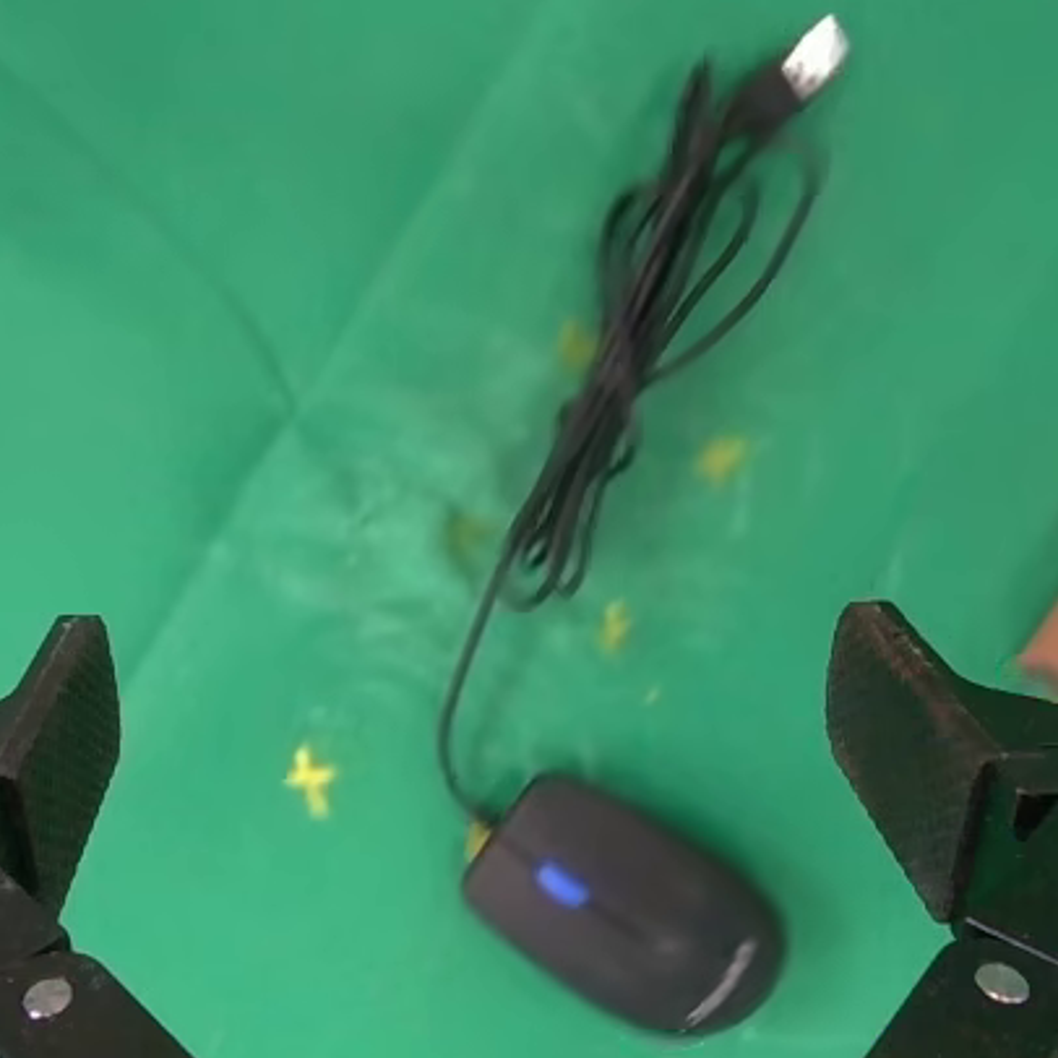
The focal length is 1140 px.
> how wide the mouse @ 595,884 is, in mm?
58 millimeters
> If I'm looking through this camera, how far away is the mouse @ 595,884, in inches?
13.4 inches
